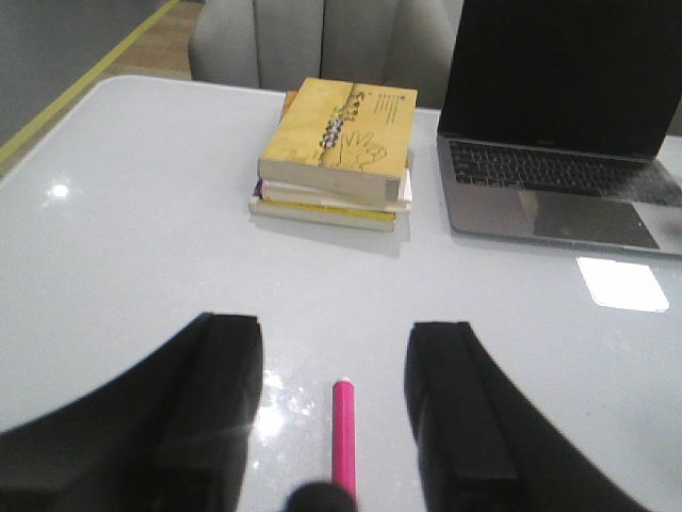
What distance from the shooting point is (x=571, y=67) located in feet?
2.169

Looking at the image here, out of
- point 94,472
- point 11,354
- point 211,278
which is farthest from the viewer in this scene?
point 211,278

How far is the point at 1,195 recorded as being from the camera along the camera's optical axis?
53.3 centimetres

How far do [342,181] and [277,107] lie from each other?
0.269 meters

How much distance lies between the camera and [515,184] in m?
0.628

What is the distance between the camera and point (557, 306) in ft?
1.608

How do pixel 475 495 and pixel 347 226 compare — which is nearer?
pixel 475 495

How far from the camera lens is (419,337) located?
107mm

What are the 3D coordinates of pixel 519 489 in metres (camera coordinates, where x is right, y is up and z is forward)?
(0.023, -0.034, 0.069)

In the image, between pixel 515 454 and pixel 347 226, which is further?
pixel 347 226

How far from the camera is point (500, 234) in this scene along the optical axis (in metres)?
0.551

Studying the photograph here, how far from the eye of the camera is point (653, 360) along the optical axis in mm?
452

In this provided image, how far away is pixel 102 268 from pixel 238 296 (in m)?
0.125

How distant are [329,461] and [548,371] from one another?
0.196 meters

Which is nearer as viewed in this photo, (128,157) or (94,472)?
(94,472)

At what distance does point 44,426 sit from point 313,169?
0.456 m

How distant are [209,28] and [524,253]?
2.139 ft

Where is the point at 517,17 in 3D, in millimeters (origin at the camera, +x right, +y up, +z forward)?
(210, 258, 632)

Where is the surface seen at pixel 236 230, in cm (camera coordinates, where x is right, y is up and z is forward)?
(-10.7, 0.2, 52.8)

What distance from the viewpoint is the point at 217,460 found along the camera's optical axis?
75 millimetres

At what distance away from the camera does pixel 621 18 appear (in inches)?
24.77

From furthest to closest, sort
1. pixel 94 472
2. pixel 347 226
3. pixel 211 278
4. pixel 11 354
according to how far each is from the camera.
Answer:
pixel 347 226 → pixel 211 278 → pixel 11 354 → pixel 94 472

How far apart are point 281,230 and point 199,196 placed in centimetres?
10.3
